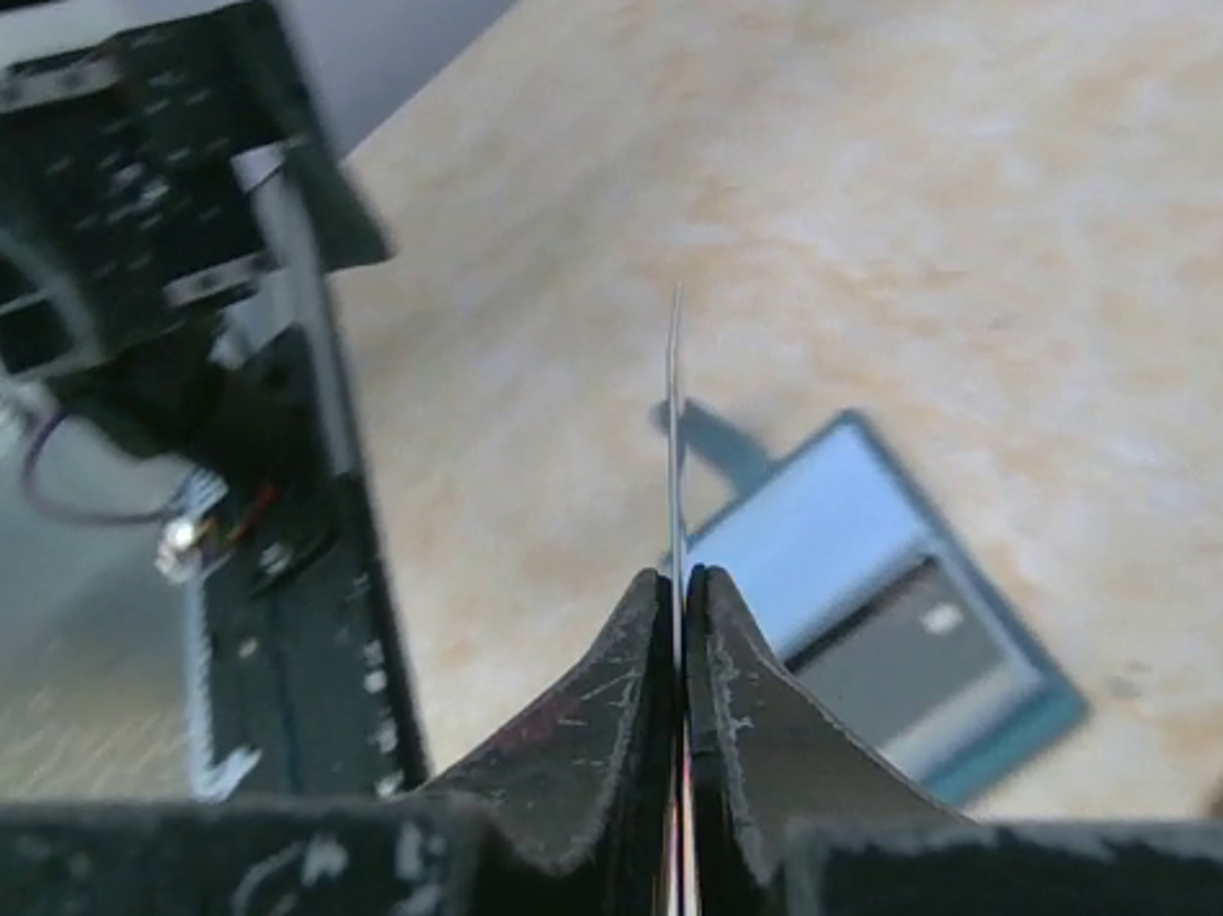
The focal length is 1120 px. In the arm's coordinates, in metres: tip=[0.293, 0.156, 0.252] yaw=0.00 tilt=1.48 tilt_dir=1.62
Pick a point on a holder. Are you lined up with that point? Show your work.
Holder: at (860, 587)
Spot straight below the gripper: (1112, 914)
Error right in the picture ≈ -0.065 m
Error up in the picture ≈ 0.118 m
Picture right, in the arm's axes = (cos(yaw), sin(yaw)) = (cos(0.00), sin(0.00)) = (1.000, 0.000)
Picture up, in the arm's axes = (-sin(yaw), cos(yaw)) = (0.000, 1.000)
Move = error right × picture right + error up × picture up = -0.065 × (1.000, 0.000) + 0.118 × (0.000, 1.000) = (-0.065, 0.118) m
Goal = tip + move = (0.293, 0.156) + (-0.065, 0.118) = (0.228, 0.274) m
Length of the move = √((-0.065)² + 0.118²) = 0.135 m
Lined up (within 0.02 m)? 0.135 ≥ 0.02, so no
